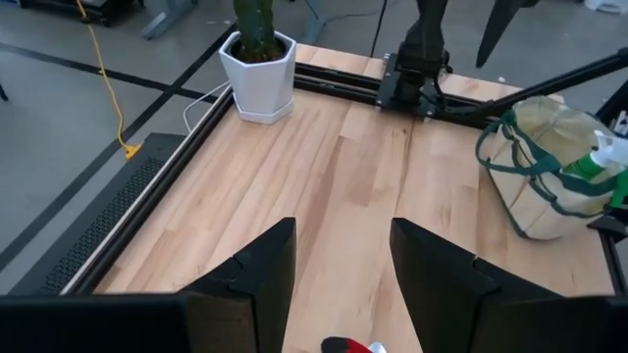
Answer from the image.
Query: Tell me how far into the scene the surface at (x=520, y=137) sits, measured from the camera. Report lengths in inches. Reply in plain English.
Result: The camera is separated from the surface at (x=520, y=137) by 19.2 inches.
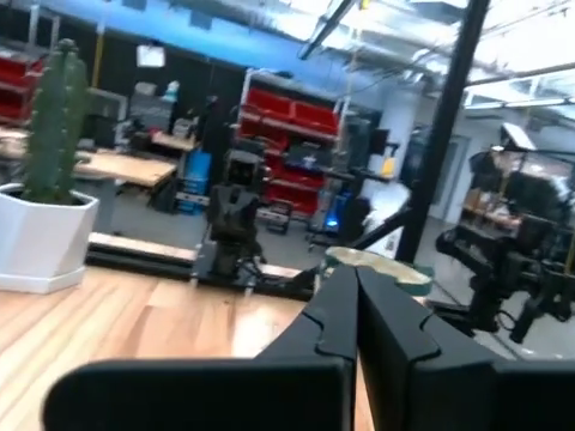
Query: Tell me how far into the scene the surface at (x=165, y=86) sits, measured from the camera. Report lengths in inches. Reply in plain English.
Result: The camera is separated from the surface at (x=165, y=86) by 195.7 inches.
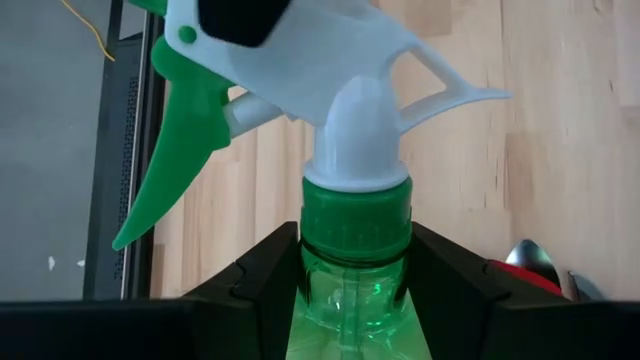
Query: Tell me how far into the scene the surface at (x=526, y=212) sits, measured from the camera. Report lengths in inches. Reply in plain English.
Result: The camera is separated from the surface at (x=526, y=212) by 11.6 inches.
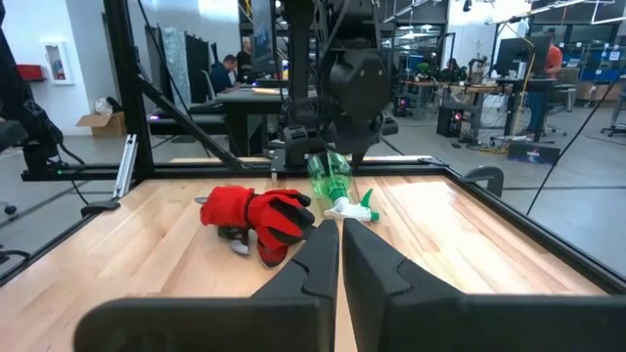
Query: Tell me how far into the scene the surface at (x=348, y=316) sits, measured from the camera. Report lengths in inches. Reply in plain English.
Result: The camera is separated from the surface at (x=348, y=316) by 13.2 inches.
